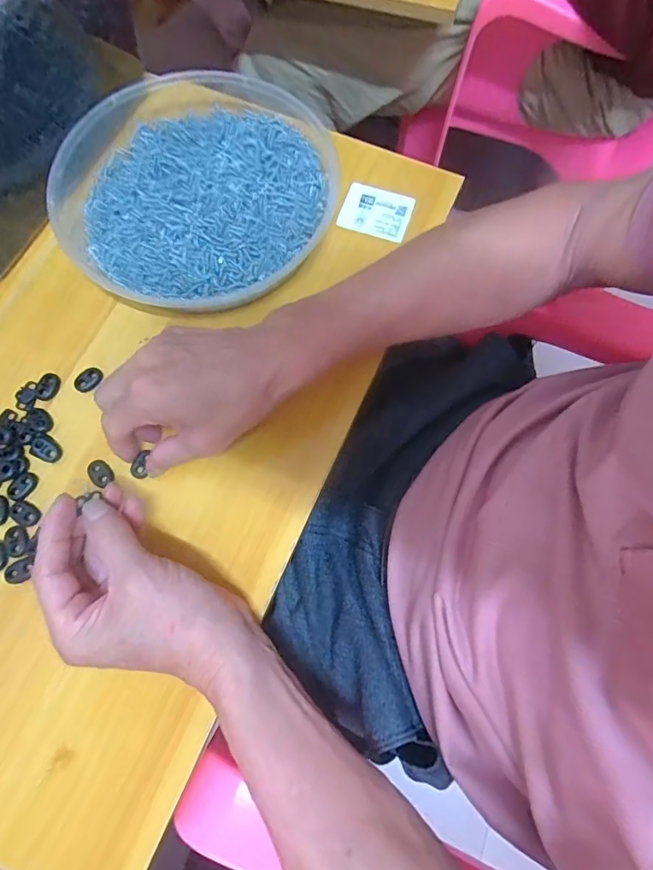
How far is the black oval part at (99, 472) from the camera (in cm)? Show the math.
Edge pixels: (91, 462), (107, 484)
Actual size ≈ 2.0 cm
Size in pixels = sqrt((107 - 91)^2 + (484 - 462)^2) = 27 px
Focal length ≈ 500 px
Depth = focal length * actual size / size in pixels = 500 * 2.0 / 27 = 37.0 cm
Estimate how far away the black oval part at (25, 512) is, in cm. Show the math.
Edge pixels: (9, 514), (41, 514)
Actual size ≈ 2.3 cm
Size in pixels = 41 - 9 = 32 px
Depth = focal length * actual size / size in pixels = 500 * 2.3 / 32 = 35.9 cm
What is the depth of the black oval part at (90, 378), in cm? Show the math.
Edge pixels: (99, 369), (77, 391)
Actual size ≈ 2.4 cm
Size in pixels = sqrt((99 - 77)^2 + (391 - 369)^2) = 31 px
Depth = focal length * actual size / size in pixels = 500 * 2.4 / 31 = 38.7 cm
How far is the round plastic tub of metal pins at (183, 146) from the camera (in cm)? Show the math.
Edge pixels: (46, 192), (338, 192)
Actual size ≈ 24.6 cm
Size in pixels = 338 - 46 = 292 px
Depth = focal length * actual size / size in pixels = 500 * 24.6 / 292 = 42.1 cm
